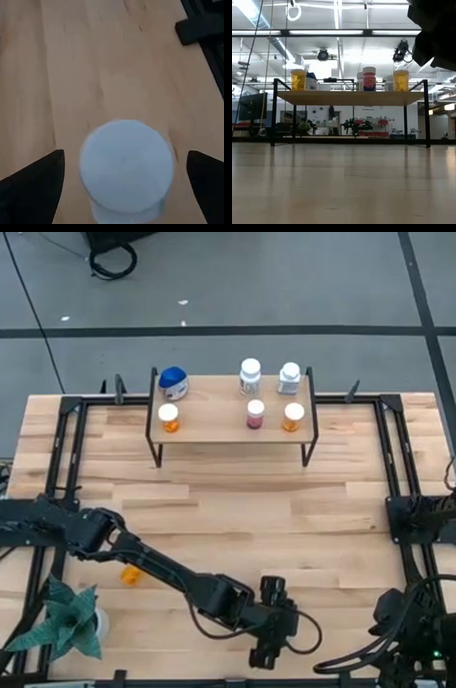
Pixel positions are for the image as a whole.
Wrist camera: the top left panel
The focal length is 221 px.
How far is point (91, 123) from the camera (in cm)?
18.5
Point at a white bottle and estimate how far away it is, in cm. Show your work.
Location: (125, 166)
Edges: (80, 173), (173, 173)
Size in pixels = 173 - 80 = 93 px
Actual size ≈ 3.7 cm
Depth = focal length · actual size / size in pixels = 221 · 3.7 / 93 = 8.8 cm
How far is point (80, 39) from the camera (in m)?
0.217
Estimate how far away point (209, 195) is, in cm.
8.8
